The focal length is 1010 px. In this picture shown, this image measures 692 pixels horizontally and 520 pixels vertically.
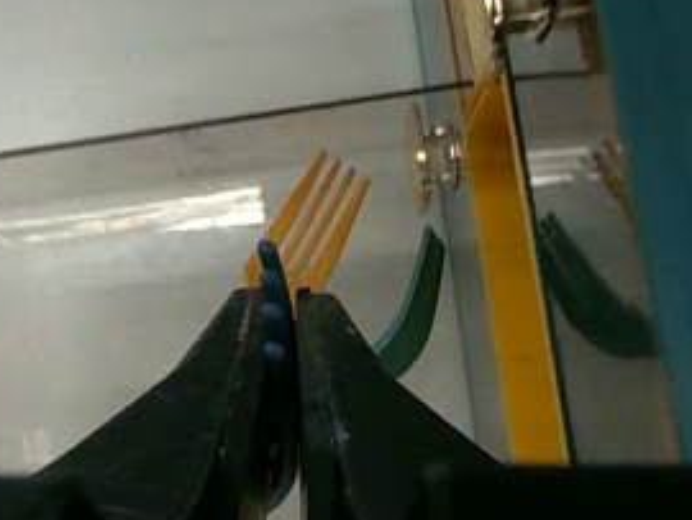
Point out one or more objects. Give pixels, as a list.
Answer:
- blue utensil (272,288)

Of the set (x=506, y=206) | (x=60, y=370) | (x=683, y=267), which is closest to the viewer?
(x=683, y=267)

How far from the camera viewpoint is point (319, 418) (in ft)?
0.334

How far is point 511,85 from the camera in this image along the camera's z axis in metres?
0.232

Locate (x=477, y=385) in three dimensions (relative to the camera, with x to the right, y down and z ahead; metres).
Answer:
(0.046, 0.044, 0.366)

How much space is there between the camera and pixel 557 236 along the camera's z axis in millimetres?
206

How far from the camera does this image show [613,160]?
0.161 metres

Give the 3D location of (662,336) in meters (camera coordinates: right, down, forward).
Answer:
(0.046, 0.011, 0.151)

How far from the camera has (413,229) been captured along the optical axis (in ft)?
1.277

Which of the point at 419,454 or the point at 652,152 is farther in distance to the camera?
the point at 652,152

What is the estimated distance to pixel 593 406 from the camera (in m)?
0.196

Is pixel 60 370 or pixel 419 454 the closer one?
pixel 419 454

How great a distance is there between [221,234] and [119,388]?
0.069m

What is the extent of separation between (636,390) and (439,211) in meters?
0.228

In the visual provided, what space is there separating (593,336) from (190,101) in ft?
0.805

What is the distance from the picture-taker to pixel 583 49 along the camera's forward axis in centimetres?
17.0

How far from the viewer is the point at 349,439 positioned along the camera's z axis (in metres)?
0.090

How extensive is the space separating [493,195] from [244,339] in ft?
0.594
